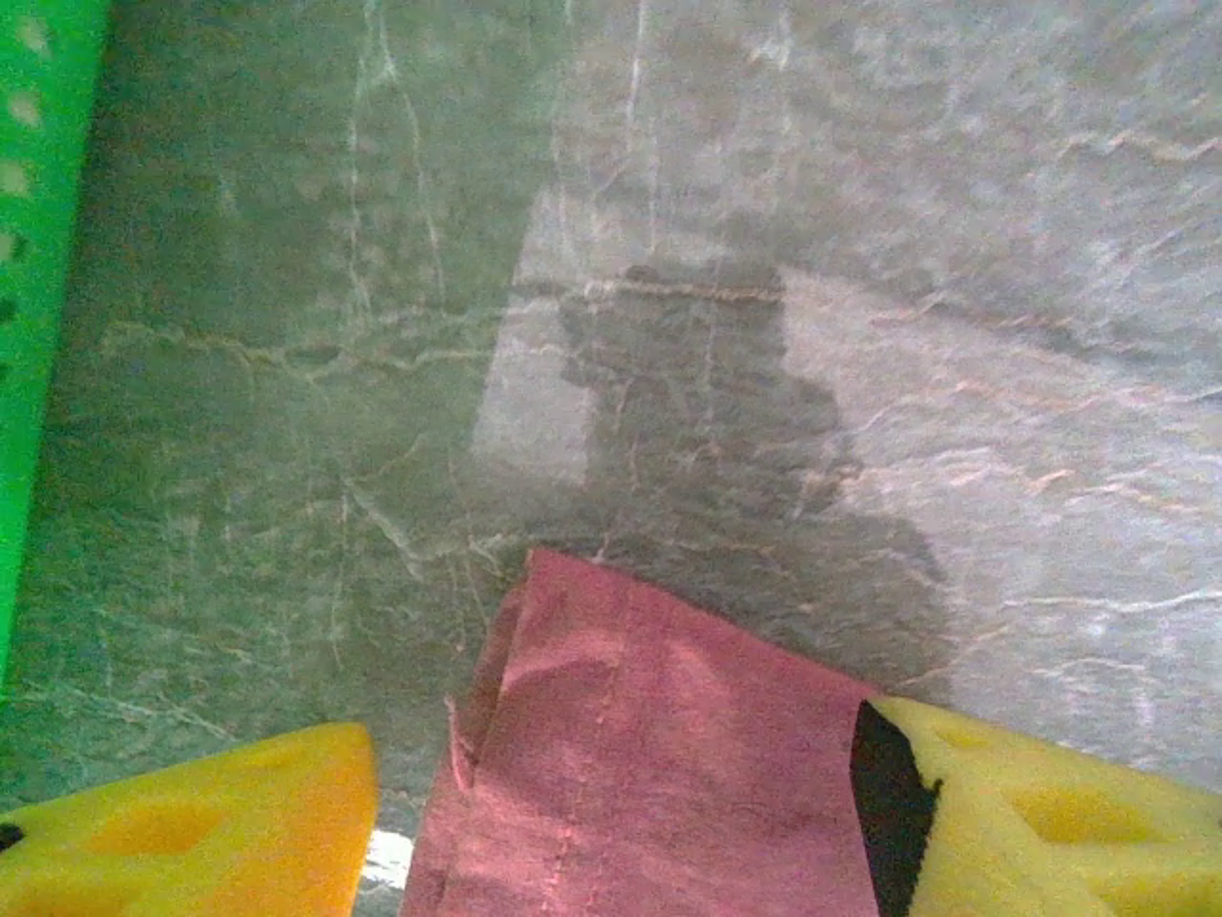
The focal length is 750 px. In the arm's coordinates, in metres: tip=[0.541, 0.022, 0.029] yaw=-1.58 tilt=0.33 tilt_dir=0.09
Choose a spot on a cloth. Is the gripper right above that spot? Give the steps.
Cloth: pixel (646, 763)
Spot straight below the gripper: (613, 708)
Gap right in the image ≈ 0.004 m
Gap up in the image ≈ -0.008 m
Image right, in the arm's axes = (cos(yaw), sin(yaw)) = (cos(-1.58), sin(-1.58)) = (-0.009, -1.000)
Image up, in the arm's axes = (-sin(yaw), cos(yaw)) = (1.000, -0.009)
Move = gap right × image right + gap up × image up = 0.004 × (-0.009, -1.000) + (-0.008) × (1.000, -0.009) = (-0.008, -0.004) m
Target = tip + move = (0.541, 0.022) + (-0.008, -0.004) = (0.533, 0.018) m
Length of the move = √((-0.008)² + (-0.004)²) = 0.009 m
Lined up (within 0.02 m)? 0.009 < 0.02, so yes
